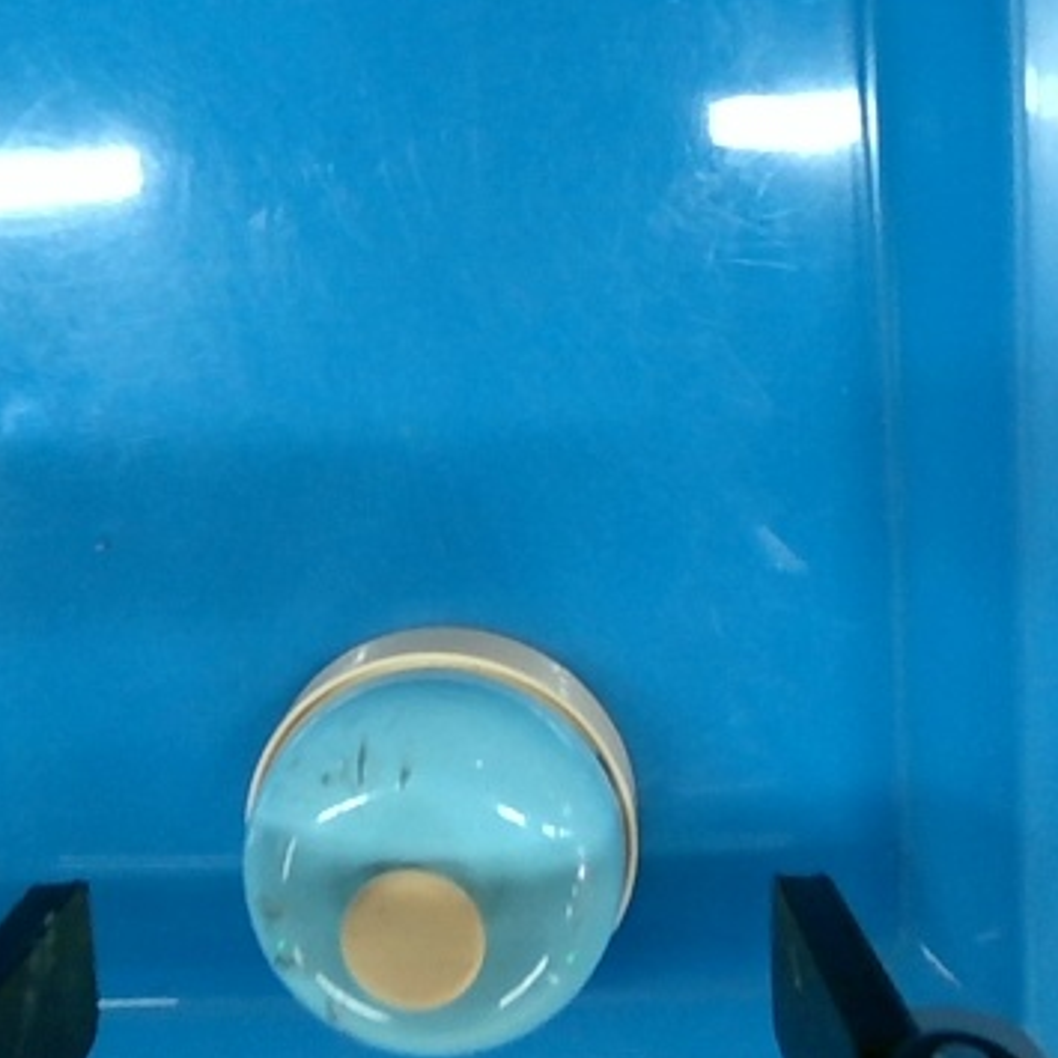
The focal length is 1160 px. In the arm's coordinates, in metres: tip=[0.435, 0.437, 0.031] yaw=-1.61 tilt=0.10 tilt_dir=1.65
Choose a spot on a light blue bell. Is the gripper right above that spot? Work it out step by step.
Light blue bell: at (442, 877)
Going straight down, the gripper lands at: (431, 898)
Offset right in the image ~ 0.002 m
Offset up in the image ~ 0.005 m
Image right, in the arm's axes = (cos(yaw), sin(yaw)) = (cos(-1.61), sin(-1.61)) = (-0.039, -0.999)
Image up, in the arm's axes = (-sin(yaw), cos(yaw)) = (0.999, -0.039)
Move = offset right * image right + offset up * image up = 0.002 * (-0.039, -0.999) + 0.005 * (0.999, -0.039) = (0.005, -0.002) m
New position = tip + move = (0.435, 0.437) + (0.005, -0.002) = (0.440, 0.435) m
Length of the move = sqrt(0.005**2 + (-0.002)**2) = 0.005 m
Lined up (within 0.02 m)? 0.005 < 0.02, so yes
